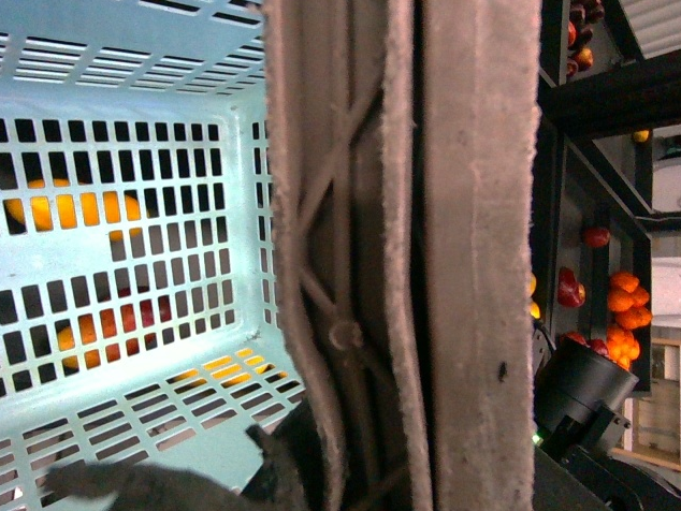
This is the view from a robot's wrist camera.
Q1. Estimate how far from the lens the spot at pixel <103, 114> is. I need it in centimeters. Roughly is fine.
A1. 28

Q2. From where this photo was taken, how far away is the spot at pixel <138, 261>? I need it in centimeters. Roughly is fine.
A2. 31

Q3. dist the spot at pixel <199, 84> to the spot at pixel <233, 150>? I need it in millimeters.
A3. 68

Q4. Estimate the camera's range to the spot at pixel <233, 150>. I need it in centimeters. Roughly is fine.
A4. 35

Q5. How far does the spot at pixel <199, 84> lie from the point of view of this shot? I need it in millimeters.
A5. 287

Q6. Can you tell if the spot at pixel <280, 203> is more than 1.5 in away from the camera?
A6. Yes

